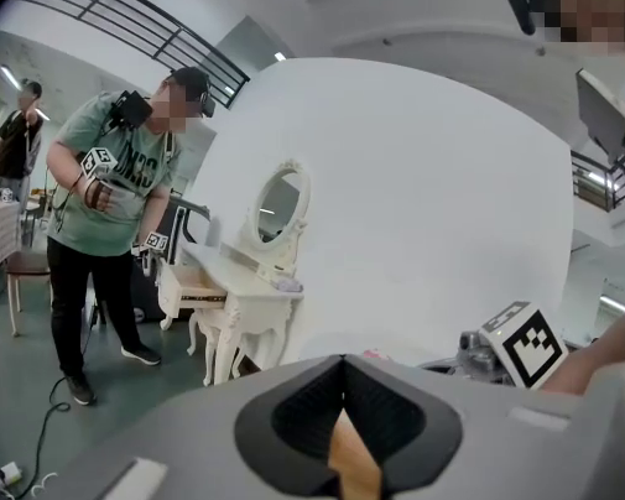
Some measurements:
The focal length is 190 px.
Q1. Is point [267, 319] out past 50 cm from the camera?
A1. yes

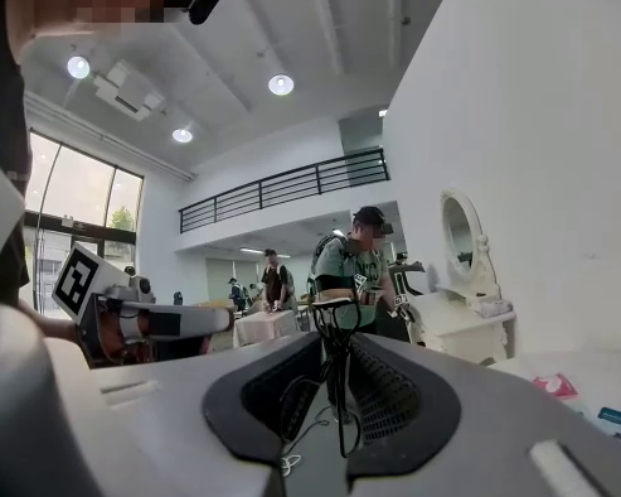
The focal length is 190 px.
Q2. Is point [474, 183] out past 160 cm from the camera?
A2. no

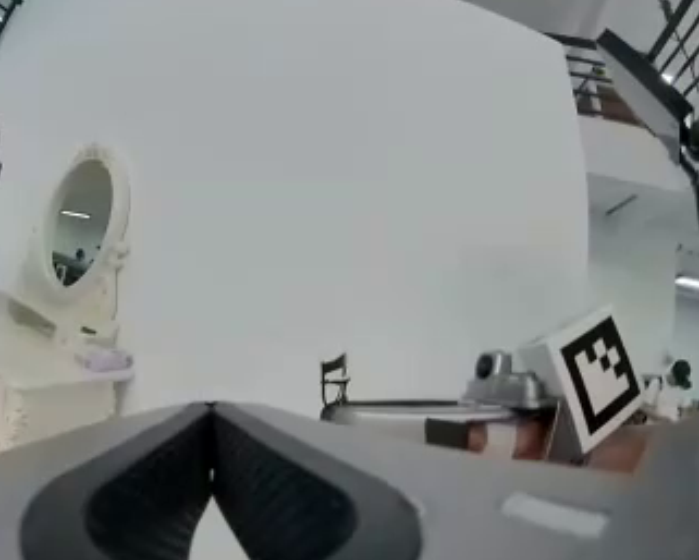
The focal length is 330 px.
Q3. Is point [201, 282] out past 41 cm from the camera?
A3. yes

